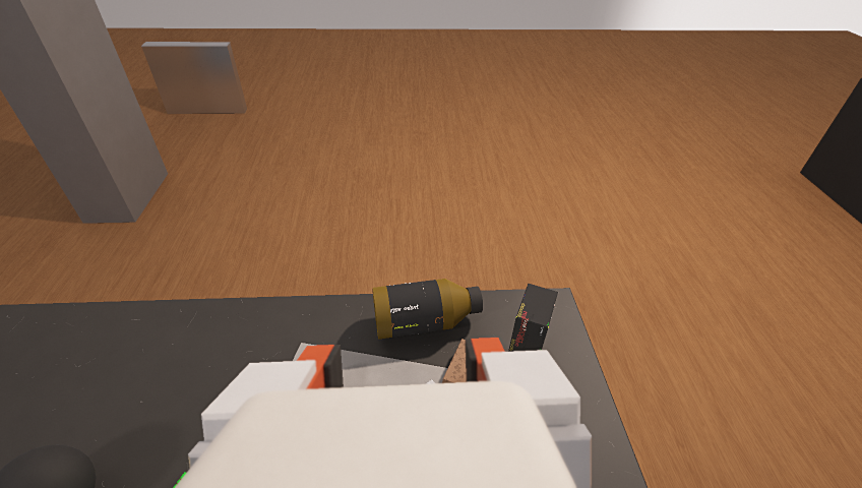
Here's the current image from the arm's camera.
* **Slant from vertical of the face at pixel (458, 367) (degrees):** 90
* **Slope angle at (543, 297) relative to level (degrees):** 0
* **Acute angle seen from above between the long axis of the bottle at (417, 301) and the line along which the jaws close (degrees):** 9
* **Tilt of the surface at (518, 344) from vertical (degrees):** 0
